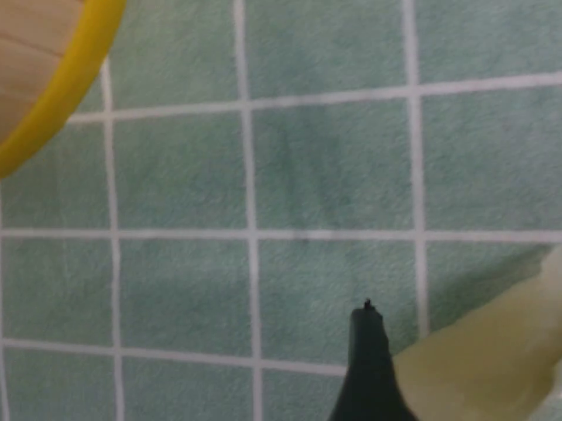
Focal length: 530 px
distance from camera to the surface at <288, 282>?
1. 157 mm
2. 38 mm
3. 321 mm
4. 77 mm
1
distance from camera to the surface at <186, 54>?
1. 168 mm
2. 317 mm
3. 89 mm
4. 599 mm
1
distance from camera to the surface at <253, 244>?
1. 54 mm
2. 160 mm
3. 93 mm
2
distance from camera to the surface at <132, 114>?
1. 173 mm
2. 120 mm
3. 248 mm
1
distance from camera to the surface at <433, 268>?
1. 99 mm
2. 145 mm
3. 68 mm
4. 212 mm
2
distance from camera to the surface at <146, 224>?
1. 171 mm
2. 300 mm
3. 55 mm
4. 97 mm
1
